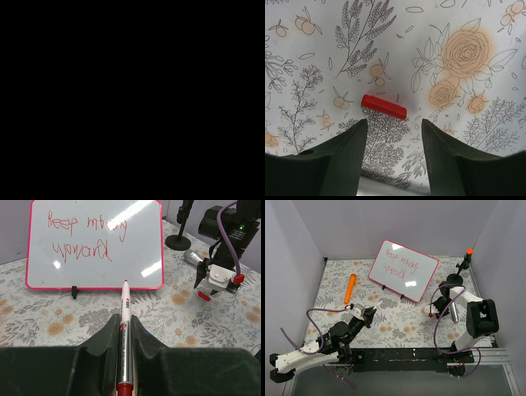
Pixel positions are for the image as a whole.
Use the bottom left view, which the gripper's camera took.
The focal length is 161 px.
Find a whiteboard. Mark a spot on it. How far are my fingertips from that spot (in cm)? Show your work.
Where the fingertips would meet: at (125, 318), depth ≈ 14.9 cm
Whiteboard: at (93, 279), depth ≈ 48.3 cm
Forward = object depth − fingertip depth = 48.3 − 14.9 = 33.4 cm
Right of the fingertips ≈ -9.9 cm
Down from the fingertips ≈ -7.7 cm
Distance = √(forward² + right² + down²) = √(33.4² + (-9.9)² + (-7.7)²) = 35.7 cm
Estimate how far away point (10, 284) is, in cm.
51.2
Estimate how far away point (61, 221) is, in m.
0.498
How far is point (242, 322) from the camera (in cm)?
45.5
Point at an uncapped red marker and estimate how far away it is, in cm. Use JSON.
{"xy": [123, 302], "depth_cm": 15.5}
